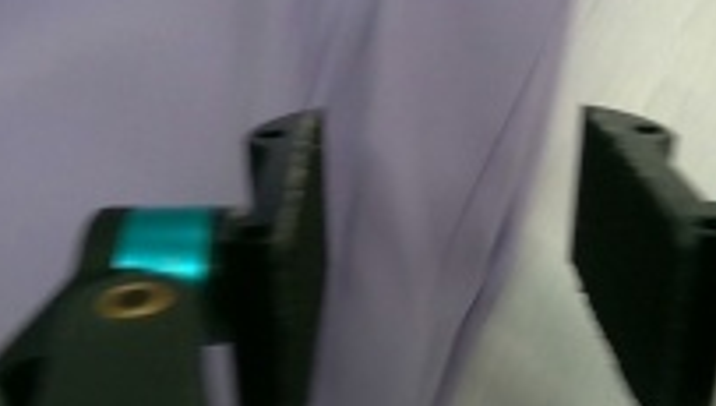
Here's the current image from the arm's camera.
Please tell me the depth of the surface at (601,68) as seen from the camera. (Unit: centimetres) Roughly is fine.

Approximately 14 cm.

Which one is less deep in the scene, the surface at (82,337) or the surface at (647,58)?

The surface at (82,337).

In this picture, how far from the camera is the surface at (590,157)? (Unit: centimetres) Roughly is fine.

Approximately 10 cm.

